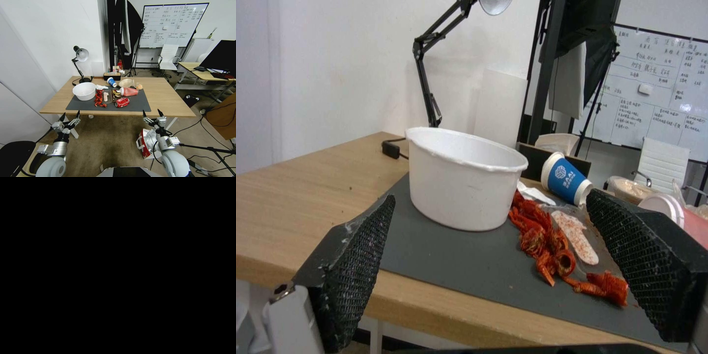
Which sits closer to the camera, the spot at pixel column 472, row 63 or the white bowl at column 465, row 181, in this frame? white bowl at column 465, row 181
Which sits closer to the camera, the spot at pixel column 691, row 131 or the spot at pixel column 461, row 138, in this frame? spot at pixel column 461, row 138
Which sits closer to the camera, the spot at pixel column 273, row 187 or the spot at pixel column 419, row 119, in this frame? spot at pixel column 273, row 187
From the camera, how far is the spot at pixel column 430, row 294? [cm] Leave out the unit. 24.8
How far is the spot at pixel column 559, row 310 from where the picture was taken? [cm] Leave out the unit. 26.7
